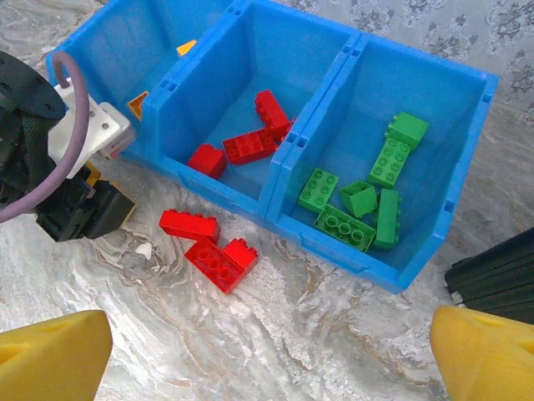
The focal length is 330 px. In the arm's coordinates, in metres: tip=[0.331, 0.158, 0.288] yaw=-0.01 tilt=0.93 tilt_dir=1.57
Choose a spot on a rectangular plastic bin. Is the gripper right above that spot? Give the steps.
Rectangular plastic bin: at (388, 78)
Going straight down, the gripper lands at: (277, 359)
Error right in the image ~ 0.143 m
Error up in the image ~ 0.295 m
Image right, in the arm's axes = (cos(yaw), sin(yaw)) = (cos(-0.01), sin(-0.01)) = (1.000, -0.010)
Image up, in the arm's axes = (-sin(yaw), cos(yaw)) = (0.010, 1.000)
Move = error right * image right + error up * image up = 0.143 * (1.000, -0.010) + 0.295 * (0.010, 1.000) = (0.146, 0.294) m
Goal = tip + move = (0.331, 0.158) + (0.146, 0.294) = (0.477, 0.452) m
Distance to move = sqrt(0.146**2 + 0.294**2) = 0.328 m
Lined up (within 0.02 m)? 0.328 >= 0.02, so no
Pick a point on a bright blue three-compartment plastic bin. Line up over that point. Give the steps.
Bright blue three-compartment plastic bin: at (338, 78)
Going straight down, the gripper lands at: (277, 359)
Error right in the image ~ 0.072 m
Error up in the image ~ 0.258 m
Image right, in the arm's axes = (cos(yaw), sin(yaw)) = (cos(-0.01), sin(-0.01)) = (1.000, -0.010)
Image up, in the arm's axes = (-sin(yaw), cos(yaw)) = (0.010, 1.000)
Move = error right * image right + error up * image up = 0.072 * (1.000, -0.010) + 0.258 * (0.010, 1.000) = (0.075, 0.257) m
Goal = tip + move = (0.331, 0.158) + (0.075, 0.257) = (0.406, 0.415) m
Distance to move = sqrt(0.075**2 + 0.257**2) = 0.268 m
Lined up before moving (within 0.02 m)? 0.268 >= 0.02, so no
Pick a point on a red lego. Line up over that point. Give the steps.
Red lego: at (209, 160)
Going straight down, the gripper lands at: (277, 359)
Error right in the image ~ -0.075 m
Error up in the image ~ 0.215 m
Image right, in the arm's axes = (cos(yaw), sin(yaw)) = (cos(-0.01), sin(-0.01)) = (1.000, -0.010)
Image up, in the arm's axes = (-sin(yaw), cos(yaw)) = (0.010, 1.000)
Move = error right * image right + error up * image up = -0.075 * (1.000, -0.010) + 0.215 * (0.010, 1.000) = (-0.073, 0.216) m
Goal = tip + move = (0.331, 0.158) + (-0.073, 0.216) = (0.258, 0.374) m
Distance to move = sqrt((-0.073)**2 + 0.216**2) = 0.228 m
Lined up before moving (within 0.02 m)? 0.228 >= 0.02, so no
